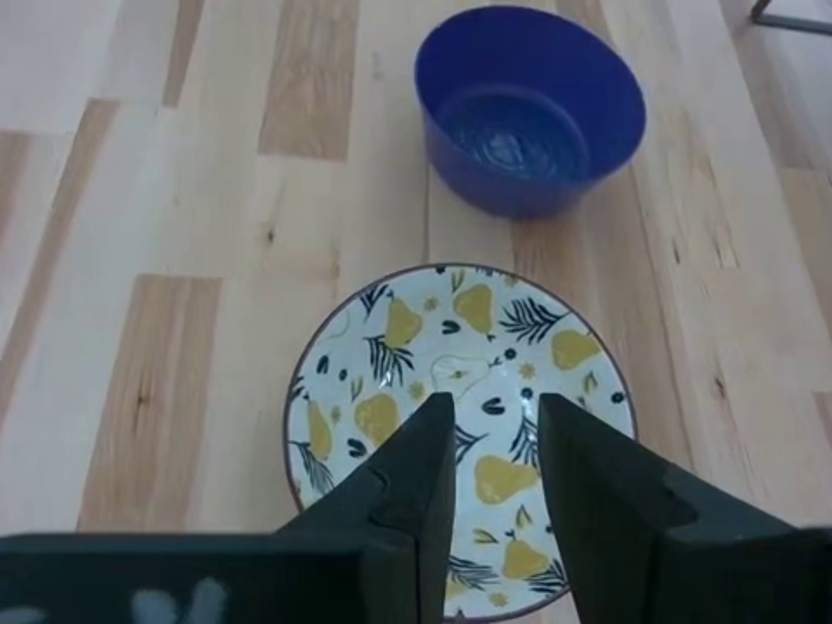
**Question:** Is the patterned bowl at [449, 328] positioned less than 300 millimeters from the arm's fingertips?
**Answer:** yep

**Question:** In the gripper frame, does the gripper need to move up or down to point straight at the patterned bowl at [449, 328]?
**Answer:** down

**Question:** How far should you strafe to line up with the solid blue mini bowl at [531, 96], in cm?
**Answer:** right: 4.2 centimeters

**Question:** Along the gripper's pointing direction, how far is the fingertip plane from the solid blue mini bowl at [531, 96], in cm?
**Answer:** ~26.3 centimeters

